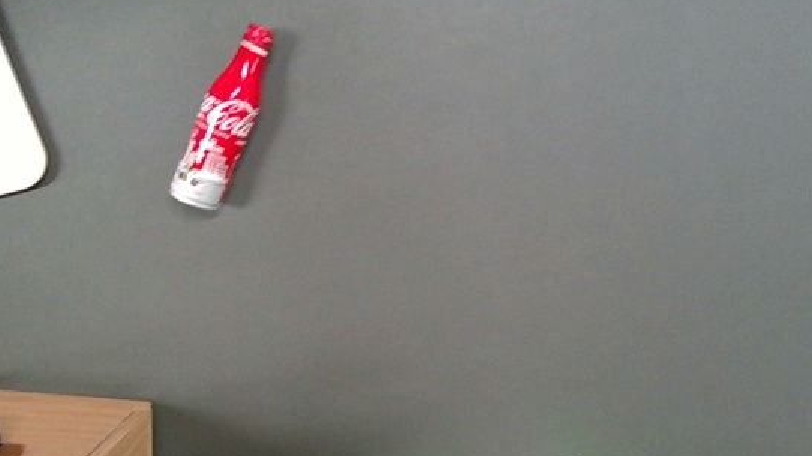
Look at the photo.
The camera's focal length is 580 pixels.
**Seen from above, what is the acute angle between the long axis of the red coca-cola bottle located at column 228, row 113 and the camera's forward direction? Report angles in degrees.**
29

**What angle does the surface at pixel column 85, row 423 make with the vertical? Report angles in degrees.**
1

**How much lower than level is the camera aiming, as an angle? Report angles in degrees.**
80

